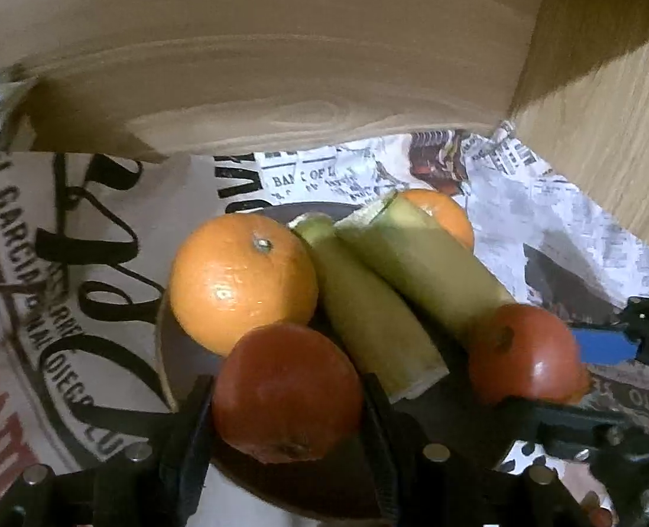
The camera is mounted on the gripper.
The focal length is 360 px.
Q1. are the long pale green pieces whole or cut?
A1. cut at the end

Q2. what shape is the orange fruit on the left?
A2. it's round, like a ball.

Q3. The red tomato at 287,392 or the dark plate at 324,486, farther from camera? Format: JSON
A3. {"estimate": "dark plate"}

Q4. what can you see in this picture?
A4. two orange citrus fruits, two tomatoes and two long pale green pieces on a dark plate, with printed paper underneath and black gripper parts in front.

